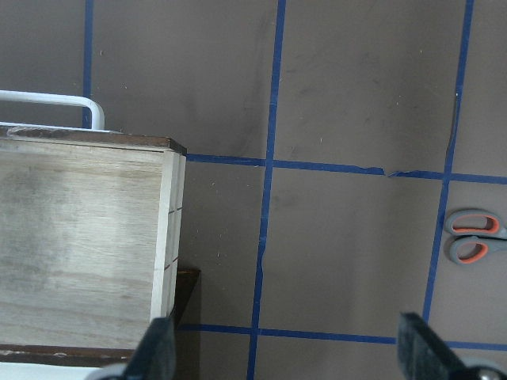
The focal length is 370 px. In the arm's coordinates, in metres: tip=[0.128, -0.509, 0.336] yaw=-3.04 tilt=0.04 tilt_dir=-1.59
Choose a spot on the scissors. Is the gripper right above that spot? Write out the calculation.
Scissors: at (486, 239)
Spot straight below the gripper: (265, 216)
Error right in the image: about 0.297 m
Error up in the image: about -0.036 m
Image right, in the arm's axes = (cos(yaw), sin(yaw)) = (cos(-3.04), sin(-3.04)) = (-0.995, -0.101)
Image up, in the arm's axes = (-sin(yaw), cos(yaw)) = (0.101, -0.995)
Move = error right * image right + error up * image up = 0.297 * (-0.995, -0.101) + (-0.036) * (0.101, -0.995) = (-0.299, 0.006) m
Goal = tip + move = (0.128, -0.509) + (-0.299, 0.006) = (-0.171, -0.503) m
Length of the move = sqrt((-0.299)^2 + 0.006^2) = 0.299 m
Lined up (within 0.02 m)? 0.299 >= 0.02, so no
